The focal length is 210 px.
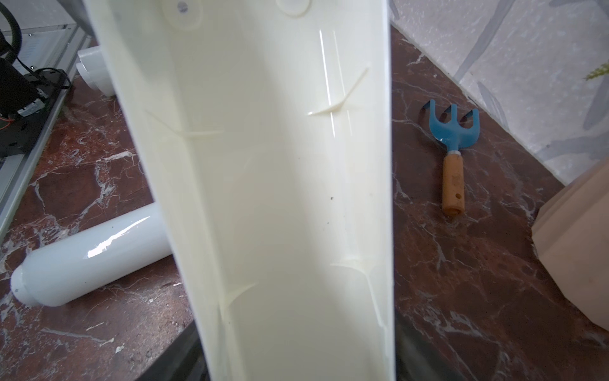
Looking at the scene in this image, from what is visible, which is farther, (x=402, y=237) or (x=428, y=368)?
(x=402, y=237)

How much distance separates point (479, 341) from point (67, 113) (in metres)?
0.65

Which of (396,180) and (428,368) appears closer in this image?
(428,368)

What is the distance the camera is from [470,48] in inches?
16.06

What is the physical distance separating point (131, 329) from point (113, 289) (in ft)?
0.15

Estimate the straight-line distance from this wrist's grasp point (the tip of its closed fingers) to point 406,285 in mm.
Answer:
181

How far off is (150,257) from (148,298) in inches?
1.59

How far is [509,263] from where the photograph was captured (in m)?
0.24

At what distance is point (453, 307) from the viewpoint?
8.55 inches

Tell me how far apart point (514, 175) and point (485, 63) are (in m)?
0.22

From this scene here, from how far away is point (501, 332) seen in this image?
0.677ft

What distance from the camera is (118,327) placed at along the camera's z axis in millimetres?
208

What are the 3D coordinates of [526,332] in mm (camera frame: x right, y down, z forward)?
(222, 127, 206)

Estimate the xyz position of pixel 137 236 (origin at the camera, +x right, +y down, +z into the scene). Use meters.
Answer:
(-0.157, 0.041, 0.210)

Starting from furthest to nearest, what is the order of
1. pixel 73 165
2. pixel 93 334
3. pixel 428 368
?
pixel 73 165 > pixel 93 334 > pixel 428 368

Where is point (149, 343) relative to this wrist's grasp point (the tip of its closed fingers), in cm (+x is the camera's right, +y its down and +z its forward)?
(-14.0, 8.3, 10.7)

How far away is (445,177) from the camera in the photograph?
0.28m

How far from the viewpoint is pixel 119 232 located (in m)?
0.21

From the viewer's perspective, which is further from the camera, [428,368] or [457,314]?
[457,314]

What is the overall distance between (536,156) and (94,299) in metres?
0.62

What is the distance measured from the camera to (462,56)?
0.42m

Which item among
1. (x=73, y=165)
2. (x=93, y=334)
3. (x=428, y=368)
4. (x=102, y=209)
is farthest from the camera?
(x=73, y=165)

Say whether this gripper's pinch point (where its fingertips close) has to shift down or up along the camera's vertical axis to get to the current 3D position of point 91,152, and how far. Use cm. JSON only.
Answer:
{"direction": "up", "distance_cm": 10.5}

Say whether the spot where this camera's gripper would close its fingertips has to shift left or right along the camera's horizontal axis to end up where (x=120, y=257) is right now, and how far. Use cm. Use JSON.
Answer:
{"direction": "left", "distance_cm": 17.2}

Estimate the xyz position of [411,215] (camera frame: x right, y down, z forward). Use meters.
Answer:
(0.144, 0.028, 0.269)

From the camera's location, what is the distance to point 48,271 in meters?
0.19

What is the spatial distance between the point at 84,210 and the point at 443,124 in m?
0.51
